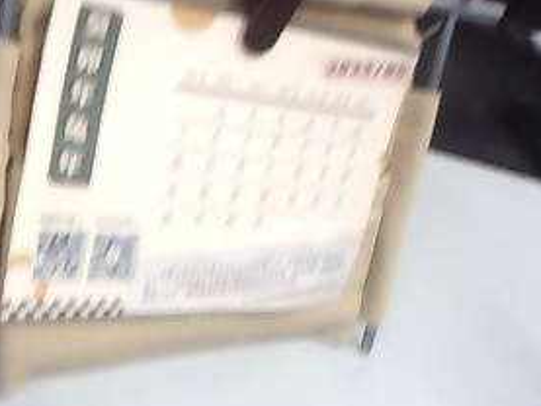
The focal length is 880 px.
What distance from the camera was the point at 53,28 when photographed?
26.9cm

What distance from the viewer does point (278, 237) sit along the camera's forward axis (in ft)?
1.164

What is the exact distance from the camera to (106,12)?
0.278 m

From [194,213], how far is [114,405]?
7.6 cm

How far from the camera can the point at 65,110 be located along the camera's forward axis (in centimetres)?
28.1

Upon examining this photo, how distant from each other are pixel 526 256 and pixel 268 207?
257mm

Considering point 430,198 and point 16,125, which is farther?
point 430,198

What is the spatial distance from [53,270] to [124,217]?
0.031 m

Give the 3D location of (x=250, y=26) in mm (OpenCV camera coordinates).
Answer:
(-7, -62, 311)

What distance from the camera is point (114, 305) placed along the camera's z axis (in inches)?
12.41

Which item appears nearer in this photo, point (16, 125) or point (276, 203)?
point (16, 125)

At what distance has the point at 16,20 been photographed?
26.6cm

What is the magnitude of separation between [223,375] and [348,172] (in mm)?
97

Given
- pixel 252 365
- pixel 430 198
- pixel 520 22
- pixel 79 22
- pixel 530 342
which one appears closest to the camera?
pixel 79 22

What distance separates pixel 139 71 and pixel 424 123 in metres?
0.143

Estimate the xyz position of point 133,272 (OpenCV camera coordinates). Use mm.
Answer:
(-49, 25, 316)

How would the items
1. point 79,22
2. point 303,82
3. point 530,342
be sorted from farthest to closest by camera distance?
point 530,342
point 303,82
point 79,22

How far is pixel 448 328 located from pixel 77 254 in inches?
8.89

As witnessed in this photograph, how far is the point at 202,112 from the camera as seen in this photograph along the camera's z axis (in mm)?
313

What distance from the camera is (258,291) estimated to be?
35.9 cm

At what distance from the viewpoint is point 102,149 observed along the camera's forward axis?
293 millimetres

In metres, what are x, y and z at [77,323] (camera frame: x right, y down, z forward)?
(-0.068, 0.043, 0.310)

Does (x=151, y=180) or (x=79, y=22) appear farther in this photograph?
(x=151, y=180)
